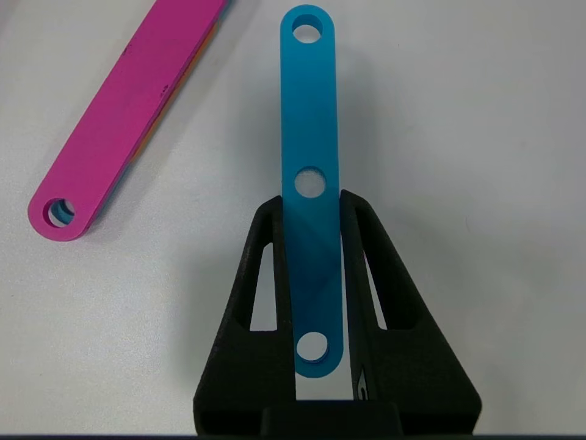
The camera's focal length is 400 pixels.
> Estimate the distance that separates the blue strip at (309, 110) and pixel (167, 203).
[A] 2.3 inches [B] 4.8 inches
A
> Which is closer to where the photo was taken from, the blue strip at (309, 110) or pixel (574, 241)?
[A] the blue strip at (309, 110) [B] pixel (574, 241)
A
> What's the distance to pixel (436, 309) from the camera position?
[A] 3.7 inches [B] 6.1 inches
B
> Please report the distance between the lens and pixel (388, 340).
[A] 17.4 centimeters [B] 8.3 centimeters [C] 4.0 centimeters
B
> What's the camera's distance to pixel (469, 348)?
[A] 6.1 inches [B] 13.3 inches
A
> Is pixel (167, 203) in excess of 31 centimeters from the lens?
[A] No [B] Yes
A
